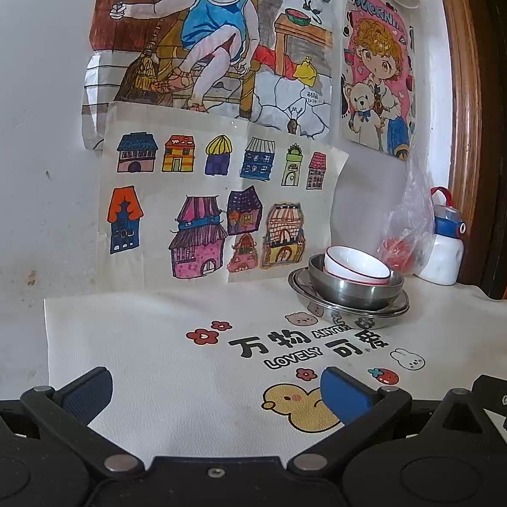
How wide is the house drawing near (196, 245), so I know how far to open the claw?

~7.3 centimetres

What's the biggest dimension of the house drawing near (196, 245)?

~10.9 centimetres

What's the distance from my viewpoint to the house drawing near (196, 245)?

~42.6 centimetres

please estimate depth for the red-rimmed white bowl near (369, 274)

~37.2 centimetres

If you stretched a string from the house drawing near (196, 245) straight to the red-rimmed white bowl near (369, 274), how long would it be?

~22.7 centimetres

